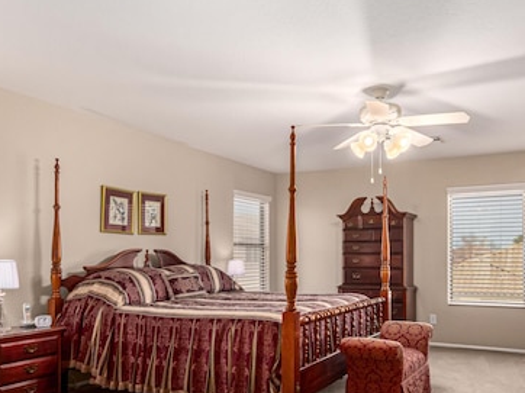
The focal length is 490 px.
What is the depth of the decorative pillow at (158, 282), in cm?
455.5
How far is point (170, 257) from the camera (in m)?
5.547
